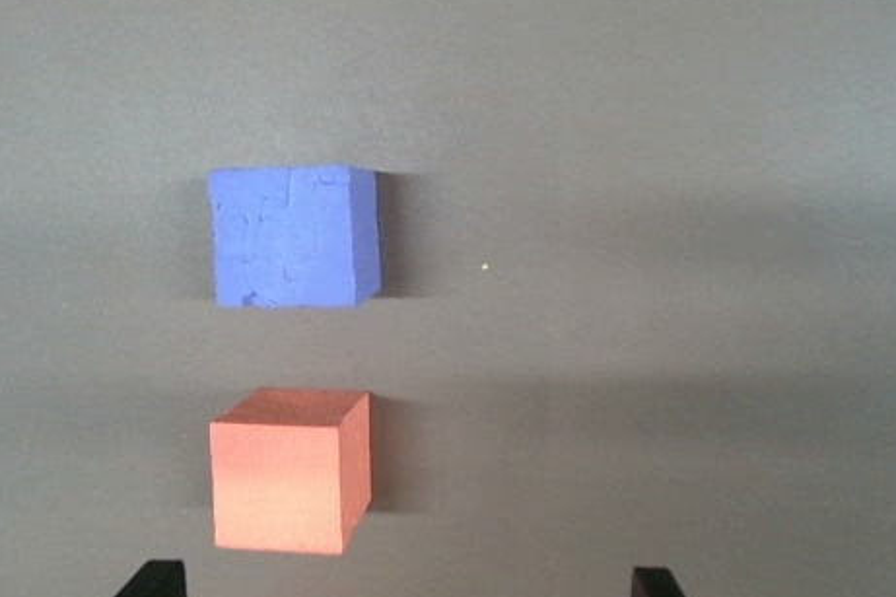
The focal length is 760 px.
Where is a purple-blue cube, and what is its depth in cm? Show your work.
Pixel: (292, 226)
Edges: (292, 169), (296, 305)
Size in the image = √((296 - 292)² + (305 - 169)²) = 136 px
Physical size ≈ 5.7 cm
Distance from the camera = focal length · physical size / size in the image = 760 · 5.7 / 136 = 31.9 cm
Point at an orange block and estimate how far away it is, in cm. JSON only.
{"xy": [288, 452], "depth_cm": 33.2}
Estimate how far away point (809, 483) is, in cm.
37.6
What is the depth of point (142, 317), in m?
0.392
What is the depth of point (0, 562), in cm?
42.5
